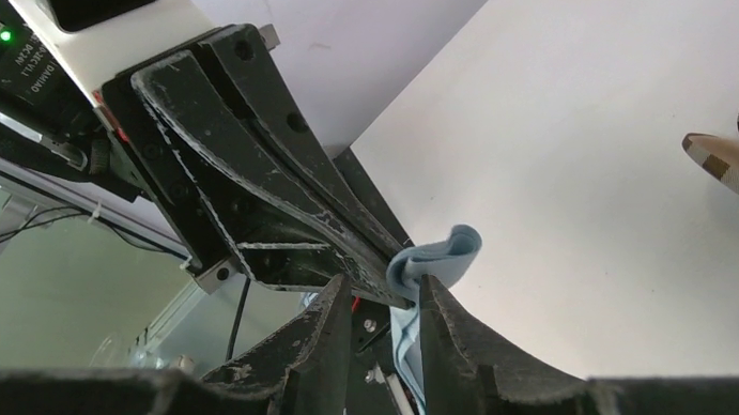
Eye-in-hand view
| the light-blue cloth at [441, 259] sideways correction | right: 0.018 metres |
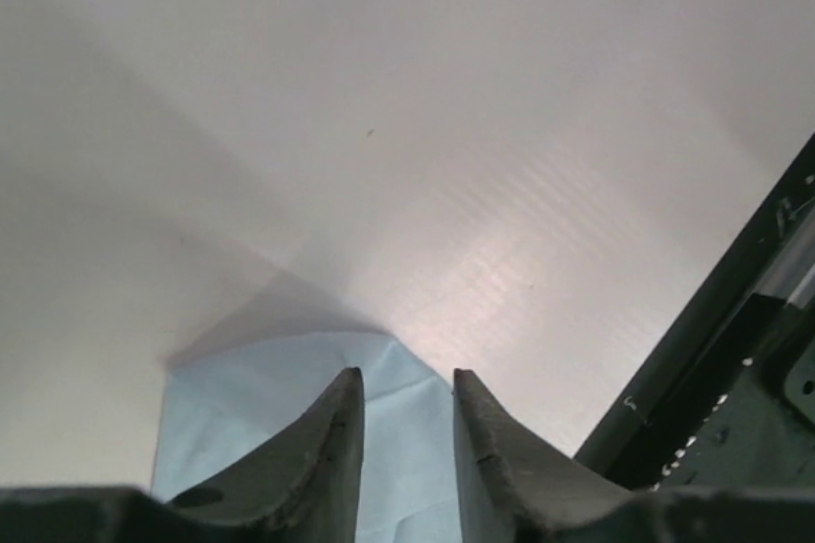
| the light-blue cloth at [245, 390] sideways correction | left: 0.053 metres |
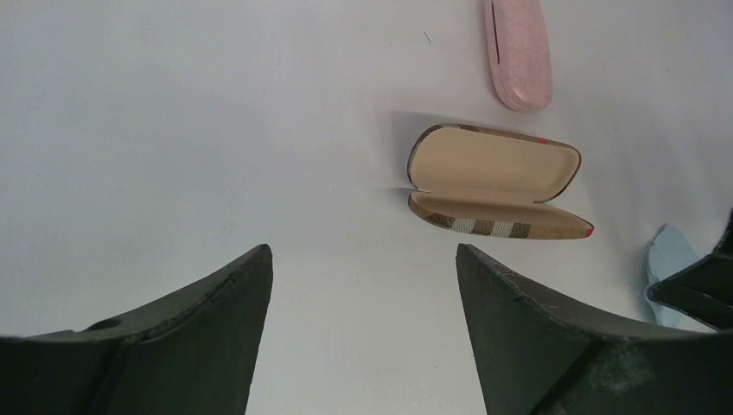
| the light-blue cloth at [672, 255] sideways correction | right: 0.330 metres |
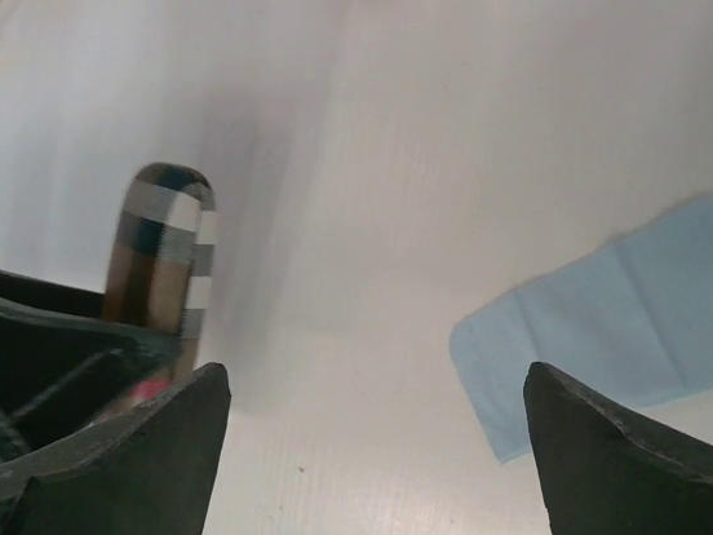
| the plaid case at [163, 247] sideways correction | left: 0.102 metres |
